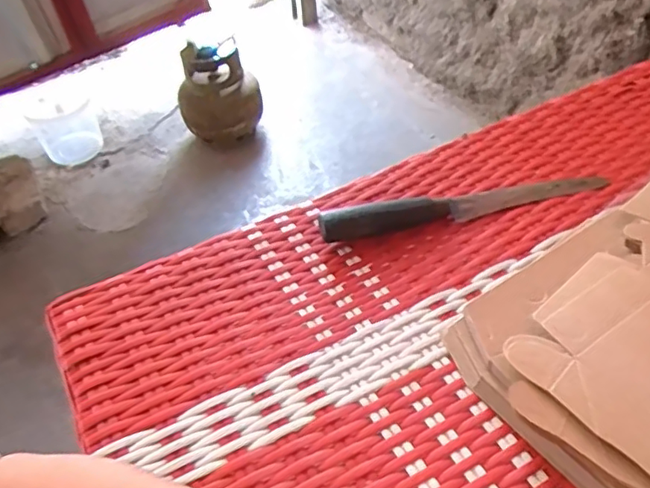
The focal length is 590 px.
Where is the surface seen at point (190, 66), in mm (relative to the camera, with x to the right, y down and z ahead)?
(-419, -553, 1836)

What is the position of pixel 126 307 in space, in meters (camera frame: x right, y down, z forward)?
(-0.149, 0.048, 0.442)

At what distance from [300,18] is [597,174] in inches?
89.36

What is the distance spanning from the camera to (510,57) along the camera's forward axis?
5.607 feet

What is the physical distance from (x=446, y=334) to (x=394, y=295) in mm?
53

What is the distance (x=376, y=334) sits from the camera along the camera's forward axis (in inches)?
16.46

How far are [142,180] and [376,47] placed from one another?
108.2 cm

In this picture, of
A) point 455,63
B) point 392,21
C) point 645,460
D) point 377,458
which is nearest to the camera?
point 645,460

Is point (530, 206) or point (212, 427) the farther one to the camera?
point (530, 206)

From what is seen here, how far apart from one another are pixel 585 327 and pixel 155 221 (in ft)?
4.693

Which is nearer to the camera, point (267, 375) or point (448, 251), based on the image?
point (267, 375)

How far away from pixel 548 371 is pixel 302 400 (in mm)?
154

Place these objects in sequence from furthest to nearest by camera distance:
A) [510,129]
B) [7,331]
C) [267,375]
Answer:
[7,331] > [510,129] > [267,375]

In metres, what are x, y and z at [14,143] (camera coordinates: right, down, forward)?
(-0.945, -0.305, 1.796)

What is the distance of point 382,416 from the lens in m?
0.375

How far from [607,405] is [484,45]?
5.383ft

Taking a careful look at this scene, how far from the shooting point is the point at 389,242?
47.8 cm

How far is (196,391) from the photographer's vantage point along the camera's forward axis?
0.392 meters

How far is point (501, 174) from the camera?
1.741 feet

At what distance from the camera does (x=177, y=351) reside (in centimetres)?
41.5

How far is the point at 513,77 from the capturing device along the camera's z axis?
5.573 ft

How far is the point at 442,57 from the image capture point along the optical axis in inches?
76.19

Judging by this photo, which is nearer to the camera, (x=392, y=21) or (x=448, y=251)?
(x=448, y=251)
